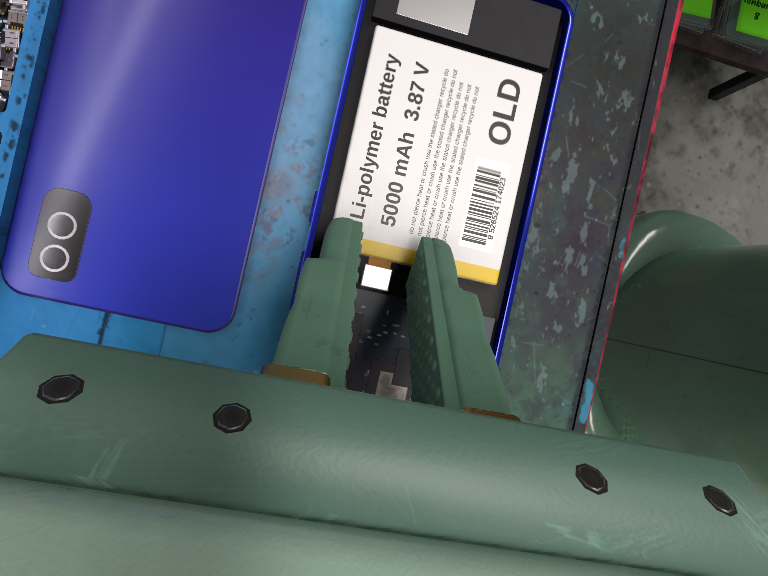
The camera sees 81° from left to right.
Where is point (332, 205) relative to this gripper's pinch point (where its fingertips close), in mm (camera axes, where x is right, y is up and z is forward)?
(-19, 17, 5)

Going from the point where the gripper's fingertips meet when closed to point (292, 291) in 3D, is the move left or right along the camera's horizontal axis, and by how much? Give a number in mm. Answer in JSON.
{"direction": "left", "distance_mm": 33}

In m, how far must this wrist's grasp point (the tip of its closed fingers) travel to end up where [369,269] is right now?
0.009

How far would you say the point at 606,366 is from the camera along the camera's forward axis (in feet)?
2.23

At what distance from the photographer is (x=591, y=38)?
170 mm

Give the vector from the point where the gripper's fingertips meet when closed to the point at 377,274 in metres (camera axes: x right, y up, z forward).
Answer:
(-0.003, -0.007, 0.005)

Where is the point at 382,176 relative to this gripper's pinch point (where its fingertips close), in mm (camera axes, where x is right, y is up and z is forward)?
(-1, 27, 3)

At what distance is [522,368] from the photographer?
0.558 ft

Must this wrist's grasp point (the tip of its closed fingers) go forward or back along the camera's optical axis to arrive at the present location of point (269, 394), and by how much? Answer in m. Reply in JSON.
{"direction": "back", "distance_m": 0.090}

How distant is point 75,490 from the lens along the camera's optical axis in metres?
0.05

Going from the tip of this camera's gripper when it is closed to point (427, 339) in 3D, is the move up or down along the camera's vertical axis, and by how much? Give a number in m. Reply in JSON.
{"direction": "down", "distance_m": 0.024}

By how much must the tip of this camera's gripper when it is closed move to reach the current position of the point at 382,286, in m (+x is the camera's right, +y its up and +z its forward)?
(-0.001, -0.011, 0.005)

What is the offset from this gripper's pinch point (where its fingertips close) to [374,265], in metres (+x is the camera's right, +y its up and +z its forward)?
(-0.004, -0.004, 0.005)

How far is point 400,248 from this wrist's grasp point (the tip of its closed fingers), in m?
0.007

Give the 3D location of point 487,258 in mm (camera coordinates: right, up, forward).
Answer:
(37, 10, 161)

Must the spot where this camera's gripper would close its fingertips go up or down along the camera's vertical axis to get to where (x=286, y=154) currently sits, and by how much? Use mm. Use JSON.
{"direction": "up", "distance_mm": 35}

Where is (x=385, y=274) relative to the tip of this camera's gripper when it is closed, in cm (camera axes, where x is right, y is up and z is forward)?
(0.0, -0.7, 0.5)
